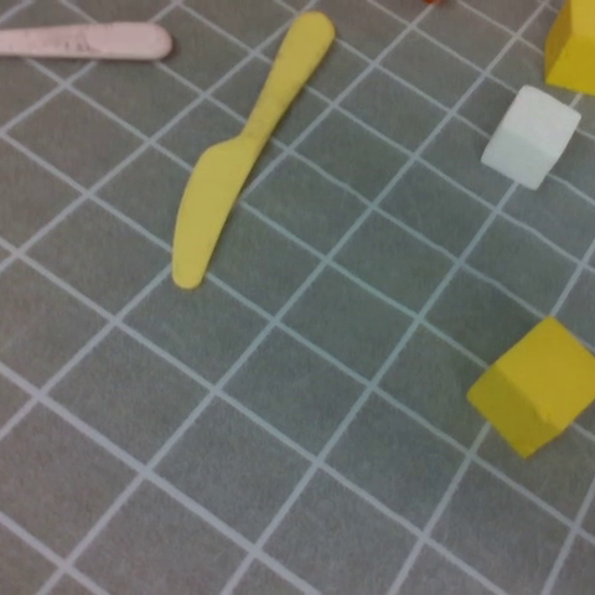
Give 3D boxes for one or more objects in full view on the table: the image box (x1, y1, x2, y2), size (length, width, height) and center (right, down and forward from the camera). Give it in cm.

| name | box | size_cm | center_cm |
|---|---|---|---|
| white cube | [481, 86, 581, 190] | [3.4, 3.2, 2.8] | [11.3, -7.6, 36.1] |

